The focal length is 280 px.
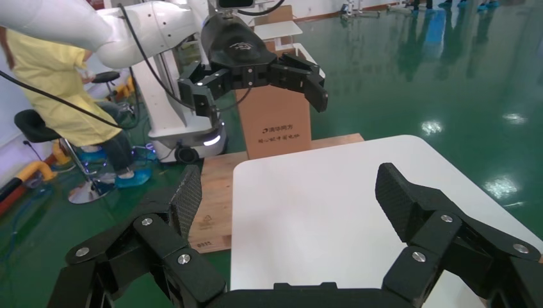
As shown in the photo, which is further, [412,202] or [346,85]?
[346,85]

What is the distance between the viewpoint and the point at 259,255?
51.4cm

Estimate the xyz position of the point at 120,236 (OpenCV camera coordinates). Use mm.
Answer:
(-52, 27, 94)

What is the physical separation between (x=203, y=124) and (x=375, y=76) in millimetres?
1838

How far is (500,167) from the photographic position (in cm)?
155.9

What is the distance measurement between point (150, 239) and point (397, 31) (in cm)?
447.2

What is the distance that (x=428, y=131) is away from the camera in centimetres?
190.6

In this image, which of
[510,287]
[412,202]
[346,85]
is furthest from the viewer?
[346,85]

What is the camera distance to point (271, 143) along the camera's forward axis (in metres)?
1.38

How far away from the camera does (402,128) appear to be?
1951 mm

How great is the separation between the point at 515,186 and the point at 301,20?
3972 mm

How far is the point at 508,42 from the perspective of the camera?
3.17 meters

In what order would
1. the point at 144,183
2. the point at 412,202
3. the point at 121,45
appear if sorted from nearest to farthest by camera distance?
the point at 412,202 < the point at 121,45 < the point at 144,183

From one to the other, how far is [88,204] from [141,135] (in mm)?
772

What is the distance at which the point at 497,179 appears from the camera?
148.1 cm

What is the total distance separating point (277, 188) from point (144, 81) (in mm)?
1301

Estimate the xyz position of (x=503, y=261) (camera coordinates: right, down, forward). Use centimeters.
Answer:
(7.1, 3.2, 8.5)

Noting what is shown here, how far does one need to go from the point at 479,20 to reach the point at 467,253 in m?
5.11

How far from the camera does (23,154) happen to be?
6.947 ft

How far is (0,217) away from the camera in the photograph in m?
1.83

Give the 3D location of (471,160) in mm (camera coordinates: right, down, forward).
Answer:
(1164, 21, 1625)

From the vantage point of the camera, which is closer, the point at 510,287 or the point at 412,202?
the point at 510,287

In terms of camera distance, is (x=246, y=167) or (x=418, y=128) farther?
(x=418, y=128)
